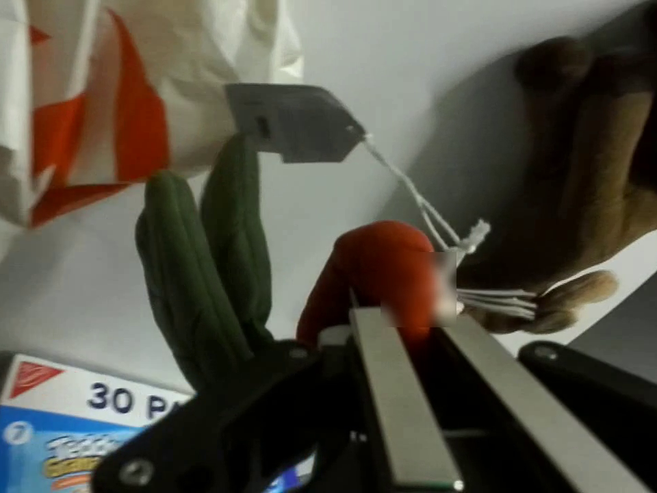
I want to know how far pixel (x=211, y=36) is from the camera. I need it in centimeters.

It's roughly 17.8 centimeters from the lens.

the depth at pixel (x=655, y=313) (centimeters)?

It's 79.1 centimeters away.

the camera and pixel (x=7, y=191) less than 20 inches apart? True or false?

true

